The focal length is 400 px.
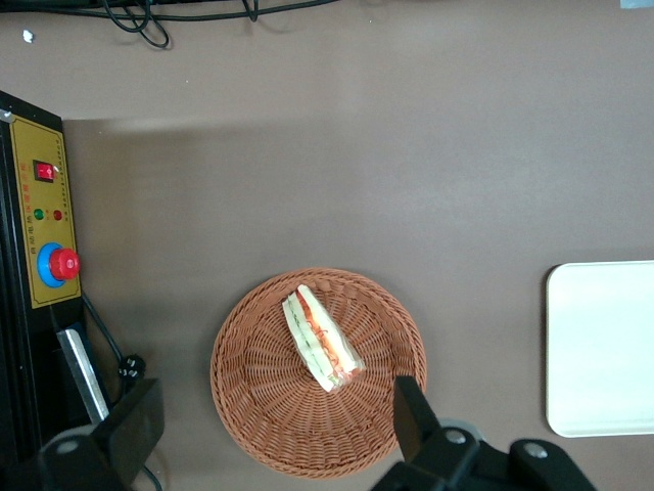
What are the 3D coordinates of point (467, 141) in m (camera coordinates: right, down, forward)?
(0.205, -0.163, 0.589)

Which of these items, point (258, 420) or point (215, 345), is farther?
point (258, 420)

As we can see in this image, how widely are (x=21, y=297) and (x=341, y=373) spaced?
0.380 m

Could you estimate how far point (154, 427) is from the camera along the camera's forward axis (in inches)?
5.51

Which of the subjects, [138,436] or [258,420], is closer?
[138,436]

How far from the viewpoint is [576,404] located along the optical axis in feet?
1.968

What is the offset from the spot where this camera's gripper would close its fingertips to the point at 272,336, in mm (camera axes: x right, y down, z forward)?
(-72, 73, 419)

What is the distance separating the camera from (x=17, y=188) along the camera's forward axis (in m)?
0.459

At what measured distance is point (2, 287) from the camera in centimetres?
43.4

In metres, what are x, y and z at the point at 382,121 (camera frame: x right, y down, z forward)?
(0.078, -0.191, 0.585)

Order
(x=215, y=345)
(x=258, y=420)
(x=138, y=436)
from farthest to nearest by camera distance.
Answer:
(x=258, y=420) > (x=215, y=345) > (x=138, y=436)

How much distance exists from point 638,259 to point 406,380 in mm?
639

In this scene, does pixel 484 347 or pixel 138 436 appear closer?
pixel 138 436

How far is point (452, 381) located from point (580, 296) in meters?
0.232

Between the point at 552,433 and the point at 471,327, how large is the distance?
20.7cm

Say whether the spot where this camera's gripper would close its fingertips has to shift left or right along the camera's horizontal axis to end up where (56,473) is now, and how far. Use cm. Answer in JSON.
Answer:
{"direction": "left", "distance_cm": 5.2}

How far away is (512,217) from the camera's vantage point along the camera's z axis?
1.947 ft

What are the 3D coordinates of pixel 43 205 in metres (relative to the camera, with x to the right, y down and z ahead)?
(-0.367, -0.059, 0.504)

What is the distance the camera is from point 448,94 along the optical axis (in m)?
0.586

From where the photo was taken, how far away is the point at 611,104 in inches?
23.30

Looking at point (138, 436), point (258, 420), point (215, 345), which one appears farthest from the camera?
point (258, 420)

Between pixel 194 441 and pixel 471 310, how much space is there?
1.513 ft

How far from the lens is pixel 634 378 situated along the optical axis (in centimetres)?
60.0

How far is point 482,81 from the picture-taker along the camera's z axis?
0.587 m

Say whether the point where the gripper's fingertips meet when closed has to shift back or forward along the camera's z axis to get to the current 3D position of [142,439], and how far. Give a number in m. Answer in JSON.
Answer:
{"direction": "back", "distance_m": 0.035}

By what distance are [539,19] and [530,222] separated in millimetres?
301

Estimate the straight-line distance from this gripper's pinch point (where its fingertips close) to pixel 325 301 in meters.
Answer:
0.417
